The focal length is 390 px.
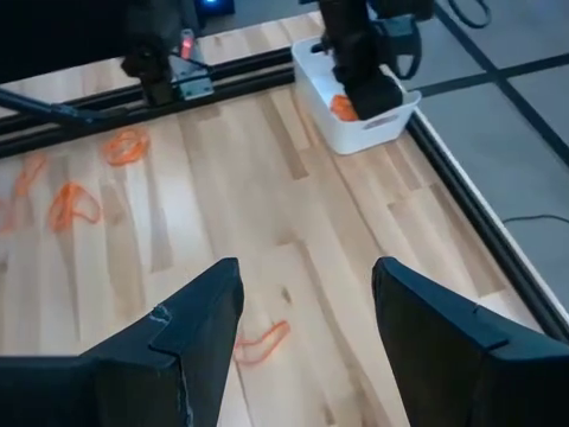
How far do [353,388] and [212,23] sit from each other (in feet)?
7.24

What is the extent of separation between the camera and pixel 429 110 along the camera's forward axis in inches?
71.54

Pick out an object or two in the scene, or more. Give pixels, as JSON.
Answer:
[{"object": "orange band", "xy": [260, 342]}]

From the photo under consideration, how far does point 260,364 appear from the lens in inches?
17.73

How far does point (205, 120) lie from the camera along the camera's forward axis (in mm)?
651

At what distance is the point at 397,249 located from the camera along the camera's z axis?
1.720 ft

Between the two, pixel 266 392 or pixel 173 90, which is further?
pixel 173 90

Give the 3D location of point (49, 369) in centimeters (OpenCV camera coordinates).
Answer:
(-2.1, 1.4, 3.3)

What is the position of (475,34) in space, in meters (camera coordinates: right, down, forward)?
(1.046, -0.975, 2.104)

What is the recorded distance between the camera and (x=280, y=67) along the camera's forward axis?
2.311 ft

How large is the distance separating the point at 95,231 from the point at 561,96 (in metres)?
2.15

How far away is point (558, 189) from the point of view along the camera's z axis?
1590mm

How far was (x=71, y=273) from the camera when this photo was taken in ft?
1.68

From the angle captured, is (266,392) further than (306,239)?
No

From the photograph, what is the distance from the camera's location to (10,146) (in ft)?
2.01

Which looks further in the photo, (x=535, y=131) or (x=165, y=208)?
(x=535, y=131)

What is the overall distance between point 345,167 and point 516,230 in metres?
1.21

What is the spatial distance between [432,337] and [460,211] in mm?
527
